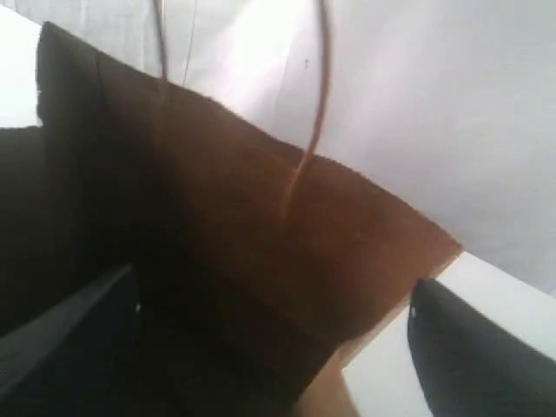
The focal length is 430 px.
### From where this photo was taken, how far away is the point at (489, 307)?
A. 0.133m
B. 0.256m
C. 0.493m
C

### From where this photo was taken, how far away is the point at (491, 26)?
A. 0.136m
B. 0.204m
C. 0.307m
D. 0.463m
D

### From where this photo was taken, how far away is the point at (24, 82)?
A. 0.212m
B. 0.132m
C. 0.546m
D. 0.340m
C

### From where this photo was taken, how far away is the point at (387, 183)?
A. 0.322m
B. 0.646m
B

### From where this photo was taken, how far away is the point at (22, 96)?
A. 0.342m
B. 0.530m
B

